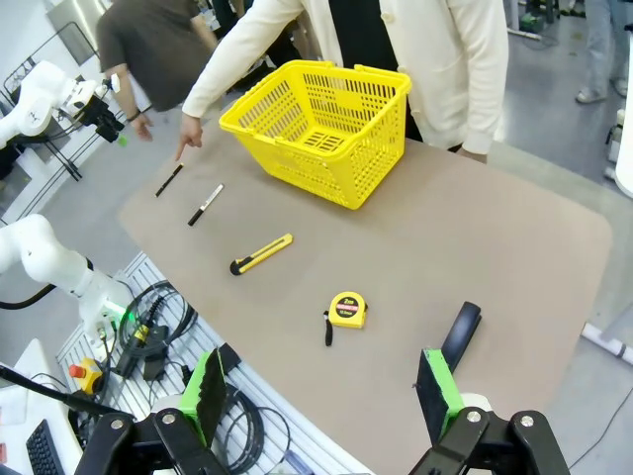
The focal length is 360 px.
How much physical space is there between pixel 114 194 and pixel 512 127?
3193mm

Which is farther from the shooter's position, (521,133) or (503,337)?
(521,133)

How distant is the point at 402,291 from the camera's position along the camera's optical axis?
0.593 metres

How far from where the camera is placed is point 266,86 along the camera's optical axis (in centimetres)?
77.7

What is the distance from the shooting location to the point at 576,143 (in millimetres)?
1695

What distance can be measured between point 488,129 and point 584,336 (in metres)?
1.070

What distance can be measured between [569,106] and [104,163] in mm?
4253

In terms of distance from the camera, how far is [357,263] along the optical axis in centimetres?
65.2

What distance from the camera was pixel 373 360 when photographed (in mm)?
542

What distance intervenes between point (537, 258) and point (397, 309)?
265mm

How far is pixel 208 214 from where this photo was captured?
34.06 inches

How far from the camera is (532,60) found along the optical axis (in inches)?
88.06

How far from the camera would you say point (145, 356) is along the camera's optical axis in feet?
2.737

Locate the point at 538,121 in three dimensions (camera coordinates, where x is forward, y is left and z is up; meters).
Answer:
(1.882, -1.409, 0.793)

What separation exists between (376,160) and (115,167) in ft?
10.976

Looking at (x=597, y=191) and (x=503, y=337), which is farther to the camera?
(x=597, y=191)

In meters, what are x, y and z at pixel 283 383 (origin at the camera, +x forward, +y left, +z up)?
(0.566, 0.056, -0.228)

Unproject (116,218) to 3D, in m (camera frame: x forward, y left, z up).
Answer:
(2.627, 1.646, 0.229)

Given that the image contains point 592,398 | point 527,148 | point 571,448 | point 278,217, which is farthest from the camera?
point 527,148

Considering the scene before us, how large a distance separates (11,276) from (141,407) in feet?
11.551

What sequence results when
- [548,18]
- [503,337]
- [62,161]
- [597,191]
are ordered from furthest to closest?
[62,161], [548,18], [597,191], [503,337]

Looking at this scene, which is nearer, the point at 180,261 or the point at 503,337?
the point at 503,337

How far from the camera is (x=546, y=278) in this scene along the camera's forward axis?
1.693ft
